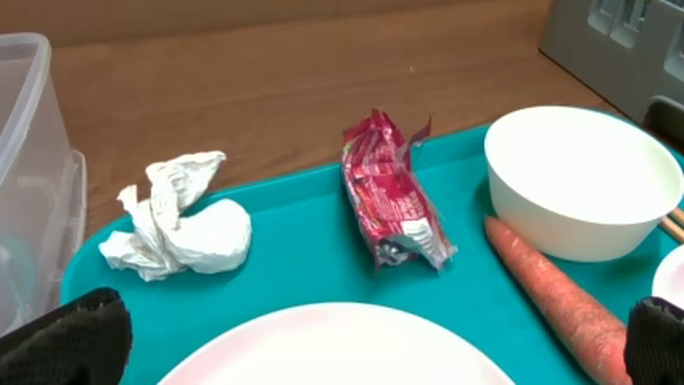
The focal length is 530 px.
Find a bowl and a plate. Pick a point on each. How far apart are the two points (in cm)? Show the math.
Bowl: at (588, 181), depth ~ 34.9 cm
Plate: at (337, 361), depth ~ 25.0 cm
Gap in the image plane ~ 17.7 cm
Depth gap = 34.9 - 25.0 = 9.9 cm
Total distance = sqrt(gap in the image plane**2 + depth gap**2) = sqrt(17.7**2 + 9.9**2) = 20.3 cm
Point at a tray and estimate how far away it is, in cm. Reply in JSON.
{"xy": [308, 266], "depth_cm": 31.1}
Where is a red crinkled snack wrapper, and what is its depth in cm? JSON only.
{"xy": [401, 229], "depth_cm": 32.2}
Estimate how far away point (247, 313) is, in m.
0.282
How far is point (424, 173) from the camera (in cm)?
38.7
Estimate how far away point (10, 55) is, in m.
0.324
